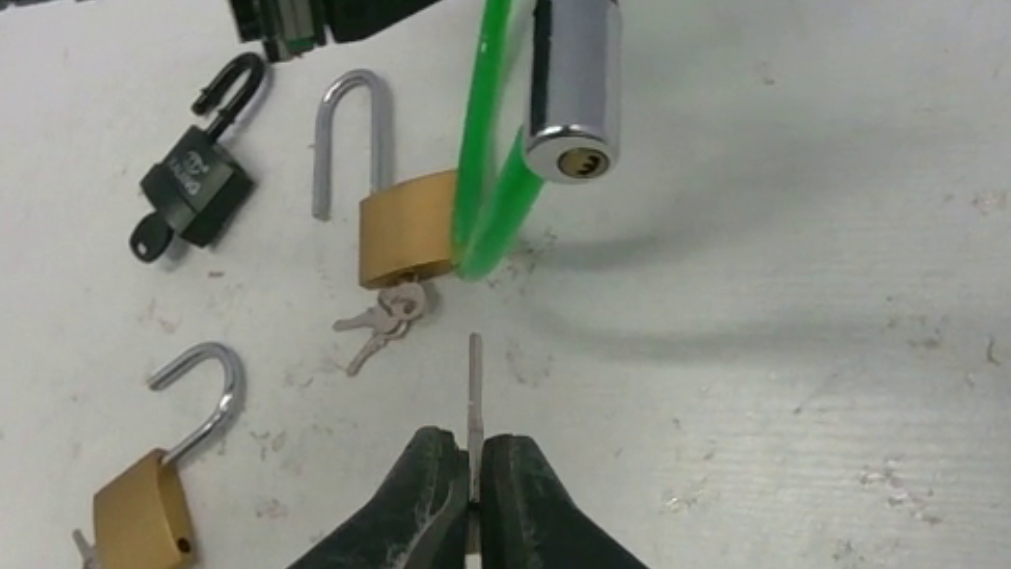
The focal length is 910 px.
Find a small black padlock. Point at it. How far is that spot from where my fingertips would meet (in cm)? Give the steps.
Where the fingertips would meet: pixel (473, 450), depth ≈ 14.9 cm
Small black padlock: pixel (196, 185), depth ≈ 49.0 cm
Ahead = object depth − fingertip depth = 49.0 − 14.9 = 34.1 cm
Right of the fingertips ≈ -15.8 cm
Down from the fingertips ≈ -10.2 cm
Distance = √(ahead² + right² + down²) = √(34.1² + (-15.8)² + (-10.2)²) = 38.9 cm
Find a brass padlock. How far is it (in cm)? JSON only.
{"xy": [403, 210], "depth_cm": 42.3}
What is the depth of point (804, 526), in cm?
31.6
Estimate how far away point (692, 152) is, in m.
0.374
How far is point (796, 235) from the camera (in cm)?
34.3
